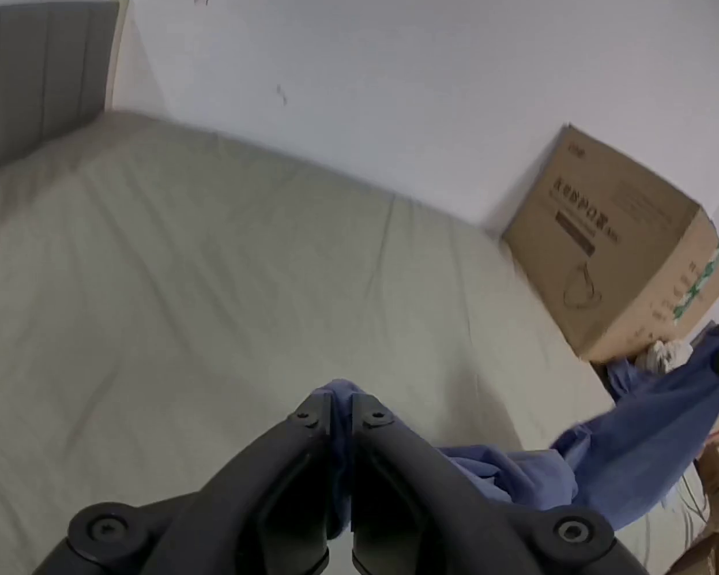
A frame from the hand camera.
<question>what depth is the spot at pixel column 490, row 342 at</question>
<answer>About 0.620 meters.</answer>
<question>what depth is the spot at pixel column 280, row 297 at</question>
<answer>About 0.487 meters.</answer>
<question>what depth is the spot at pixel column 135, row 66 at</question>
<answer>About 0.706 meters.</answer>
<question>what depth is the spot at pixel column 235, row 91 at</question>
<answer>About 0.817 meters.</answer>
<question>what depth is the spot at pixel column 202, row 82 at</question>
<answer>About 0.785 meters.</answer>
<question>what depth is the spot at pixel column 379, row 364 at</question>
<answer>About 0.470 meters.</answer>
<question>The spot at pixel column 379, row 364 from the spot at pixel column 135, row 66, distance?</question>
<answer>About 1.118 meters.</answer>
